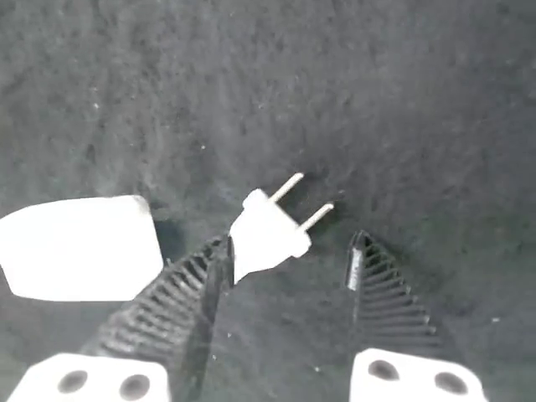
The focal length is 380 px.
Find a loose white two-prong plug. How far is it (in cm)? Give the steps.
Pixel: (272, 230)
Edges: (260, 189), (289, 257)
Apparent size = sqrt((289 - 260)^2 + (257 - 189)^2) = 74 px
True size: about 2.4 cm
Depth = focal length * true size / apparent size = 380 * 2.4 / 74 = 12.3 cm
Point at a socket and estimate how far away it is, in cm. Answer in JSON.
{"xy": [79, 246], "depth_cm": 13.0}
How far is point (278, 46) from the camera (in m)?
0.111
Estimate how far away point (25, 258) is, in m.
0.131
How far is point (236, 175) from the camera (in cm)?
12.3
